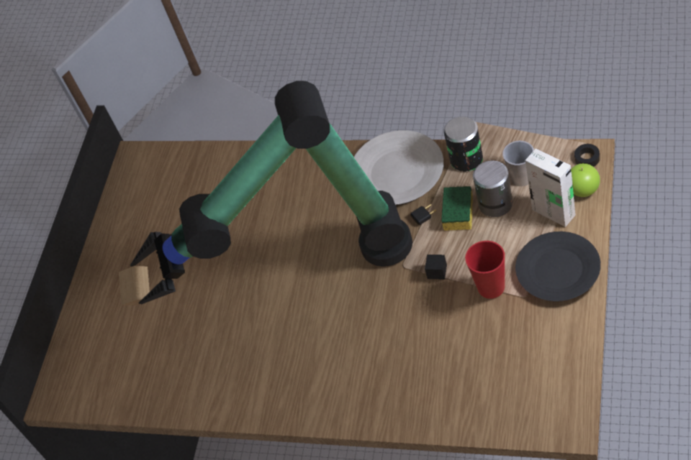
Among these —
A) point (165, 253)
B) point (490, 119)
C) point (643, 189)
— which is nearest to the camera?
point (165, 253)

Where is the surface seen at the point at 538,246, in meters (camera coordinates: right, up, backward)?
(0.401, -0.035, -2.560)

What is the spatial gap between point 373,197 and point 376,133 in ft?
5.335

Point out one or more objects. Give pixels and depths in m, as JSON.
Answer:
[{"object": "cup", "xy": [487, 267], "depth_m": 2.530}]

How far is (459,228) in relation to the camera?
2.635 metres

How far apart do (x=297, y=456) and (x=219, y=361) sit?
0.947 m

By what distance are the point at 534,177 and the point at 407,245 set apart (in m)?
0.304

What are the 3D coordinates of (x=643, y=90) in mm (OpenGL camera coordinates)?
(958, 448, -3960)

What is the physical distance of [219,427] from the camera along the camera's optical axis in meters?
2.478

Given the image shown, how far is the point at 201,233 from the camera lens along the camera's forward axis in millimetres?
2322

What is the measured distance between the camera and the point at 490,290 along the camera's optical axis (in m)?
2.491

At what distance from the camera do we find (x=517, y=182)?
8.754 ft

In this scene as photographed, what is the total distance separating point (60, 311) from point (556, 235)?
1.100 meters

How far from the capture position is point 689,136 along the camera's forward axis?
12.511 feet

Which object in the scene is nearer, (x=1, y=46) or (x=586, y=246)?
(x=586, y=246)

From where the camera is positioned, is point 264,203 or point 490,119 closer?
point 264,203

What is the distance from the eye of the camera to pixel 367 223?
8.320ft

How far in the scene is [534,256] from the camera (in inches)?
100.44
